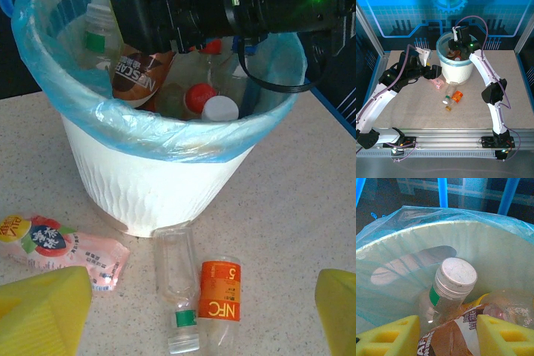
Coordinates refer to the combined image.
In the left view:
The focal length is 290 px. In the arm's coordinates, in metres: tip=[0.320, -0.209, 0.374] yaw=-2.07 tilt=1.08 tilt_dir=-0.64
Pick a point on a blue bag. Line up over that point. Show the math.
Blue bag: pixel (146, 122)
Spot straight below the gripper: (131, 347)
Gap right in the image ≈ -0.025 m (measured parallel to the ground, though from here the point appears right of the landing spot)
Gap up in the image ≈ 0.128 m
Image right, in the arm's axes = (cos(yaw), sin(yaw)) = (cos(-2.07), sin(-2.07)) = (-0.479, -0.878)
Image up, in the arm's axes = (-sin(yaw), cos(yaw)) = (0.878, -0.479)
Move = gap right × image right + gap up × image up = -0.025 × (-0.479, -0.878) + 0.128 × (0.878, -0.479) = (0.124, -0.039) m
Goal = tip + move = (0.320, -0.209) + (0.124, -0.039) = (0.444, -0.248) m
Distance to move = √(0.124² + (-0.039)²) = 0.130 m
Lined up before the move (within 0.02 m)? 0.130 ≥ 0.02, so no
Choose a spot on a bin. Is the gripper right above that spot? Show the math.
Bin: pixel (153, 185)
Spot straight below the gripper: (131, 347)
Gap right in the image ≈ -0.008 m (measured parallel to the ground, though from here the point appears right of the landing spot)
Gap up in the image ≈ 0.136 m
Image right, in the arm's axes = (cos(yaw), sin(yaw)) = (cos(-2.07), sin(-2.07)) = (-0.479, -0.878)
Image up, in the arm's axes = (-sin(yaw), cos(yaw)) = (0.878, -0.479)
Move = gap right × image right + gap up × image up = -0.008 × (-0.479, -0.878) + 0.136 × (0.878, -0.479) = (0.123, -0.058) m
Goal = tip + move = (0.320, -0.209) + (0.123, -0.058) = (0.443, -0.267) m
Distance to move = √(0.123² + (-0.058)²) = 0.136 m
Lined up (within 0.02 m)? 0.136 ≥ 0.02, so no
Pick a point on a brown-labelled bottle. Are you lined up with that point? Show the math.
Brown-labelled bottle: pixel (137, 74)
Spot straight below the gripper: (131, 347)
Gap right in the image ≈ -0.043 m (measured parallel to the ground, though from here the point appears right of the landing spot)
Gap up in the image ≈ 0.239 m
Image right, in the arm's axes = (cos(yaw), sin(yaw)) = (cos(-2.07), sin(-2.07)) = (-0.479, -0.878)
Image up, in the arm's axes = (-sin(yaw), cos(yaw)) = (0.878, -0.479)
Move = gap right × image right + gap up × image up = -0.043 × (-0.479, -0.878) + 0.239 × (0.878, -0.479) = (0.230, -0.077) m
Goal = tip + move = (0.320, -0.209) + (0.230, -0.077) = (0.550, -0.286) m
Distance to move = √(0.230² + (-0.077)²) = 0.243 m
Lined up (within 0.02 m)? 0.243 ≥ 0.02, so no
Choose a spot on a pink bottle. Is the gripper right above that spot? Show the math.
Pink bottle: pixel (49, 245)
Spot straight below the gripper: (131, 347)
Gap right in the image ≈ -0.121 m
Gap up in the image ≈ 0.106 m
Image right, in the arm's axes = (cos(yaw), sin(yaw)) = (cos(-2.07), sin(-2.07)) = (-0.479, -0.878)
Image up, in the arm's axes = (-sin(yaw), cos(yaw)) = (0.878, -0.479)
Move = gap right × image right + gap up × image up = -0.121 × (-0.479, -0.878) + 0.106 × (0.878, -0.479) = (0.151, 0.055) m
Goal = tip + move = (0.320, -0.209) + (0.151, 0.055) = (0.471, -0.154) m
Distance to move = √(0.151² + 0.055²) = 0.161 m
Lined up (within 0.02 m)? 0.161 ≥ 0.02, so no
